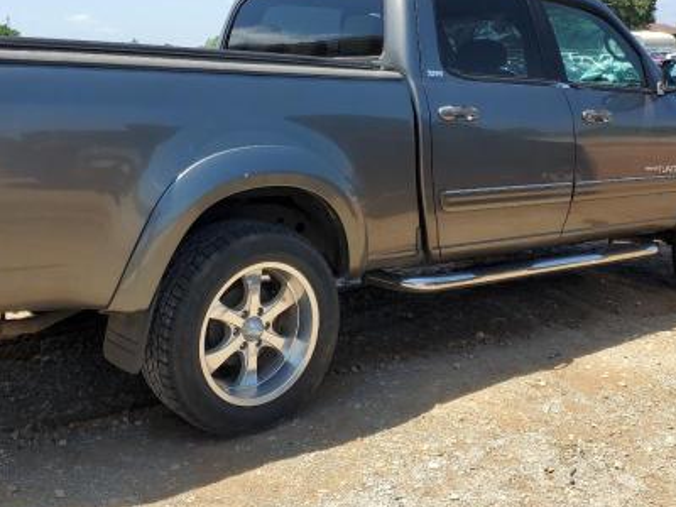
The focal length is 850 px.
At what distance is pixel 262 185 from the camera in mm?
3238

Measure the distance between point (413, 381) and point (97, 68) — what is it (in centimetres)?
207

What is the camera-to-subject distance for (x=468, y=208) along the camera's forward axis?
4044 mm

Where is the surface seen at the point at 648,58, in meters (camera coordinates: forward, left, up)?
(5.18, -1.88, 1.19)

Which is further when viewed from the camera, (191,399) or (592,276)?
(592,276)

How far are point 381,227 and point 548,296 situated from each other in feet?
7.09

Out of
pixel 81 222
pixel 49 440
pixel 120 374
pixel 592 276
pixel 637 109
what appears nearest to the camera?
pixel 81 222

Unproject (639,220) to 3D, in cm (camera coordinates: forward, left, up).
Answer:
(511, -178, 20)

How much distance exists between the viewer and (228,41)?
504cm

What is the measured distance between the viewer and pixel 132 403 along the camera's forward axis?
3.70 meters

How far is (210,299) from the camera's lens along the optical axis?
3171 mm

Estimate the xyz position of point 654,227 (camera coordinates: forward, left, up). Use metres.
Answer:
(5.27, -1.93, 0.16)

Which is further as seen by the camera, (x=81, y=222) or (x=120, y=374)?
(x=120, y=374)

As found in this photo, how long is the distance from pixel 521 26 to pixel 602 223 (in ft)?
4.02

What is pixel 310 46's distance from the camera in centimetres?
445

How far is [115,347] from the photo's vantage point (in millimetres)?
3194

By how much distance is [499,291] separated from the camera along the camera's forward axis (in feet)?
18.1

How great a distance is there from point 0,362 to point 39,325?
113cm

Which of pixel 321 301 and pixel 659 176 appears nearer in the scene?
pixel 321 301

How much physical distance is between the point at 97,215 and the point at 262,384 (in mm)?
1036

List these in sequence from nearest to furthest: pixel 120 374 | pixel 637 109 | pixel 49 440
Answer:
pixel 49 440, pixel 120 374, pixel 637 109

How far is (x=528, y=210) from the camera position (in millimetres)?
4348

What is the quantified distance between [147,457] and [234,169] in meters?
1.13
